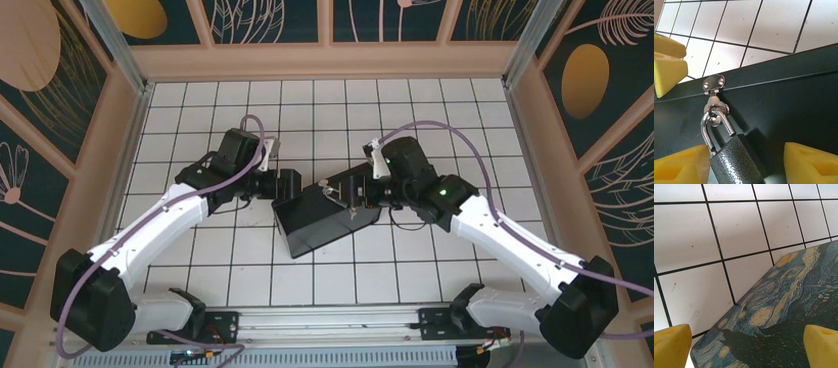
Q: How should I move, left or right, to get my gripper in line with the small hasp seen at column 714, row 83?
A: Left
Q: What's the along-axis gap between the gripper tips and the small hasp seen at column 714, row 83?
A: 2.1 inches
Q: How should the TCP move vertically in its camera image, up or down, to point straight at the small hasp seen at column 714, row 83?
A: Up
